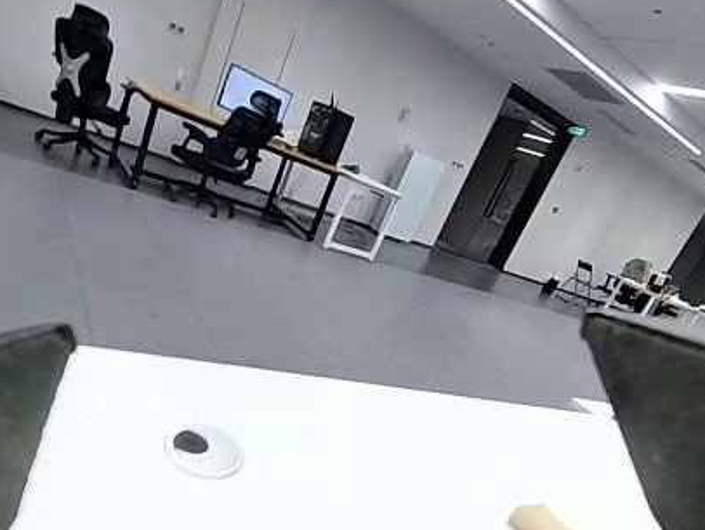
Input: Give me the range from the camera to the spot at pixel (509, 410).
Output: ~78.6 centimeters
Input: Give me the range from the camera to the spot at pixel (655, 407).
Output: ~7.9 centimeters
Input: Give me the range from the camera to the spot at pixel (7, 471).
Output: ~6.8 centimeters
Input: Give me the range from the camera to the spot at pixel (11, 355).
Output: ~7.0 centimeters
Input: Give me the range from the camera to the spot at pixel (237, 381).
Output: ~50.9 centimeters
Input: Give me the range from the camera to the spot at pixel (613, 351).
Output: ~9.0 centimeters
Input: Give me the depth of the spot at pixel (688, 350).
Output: ~7.3 centimeters
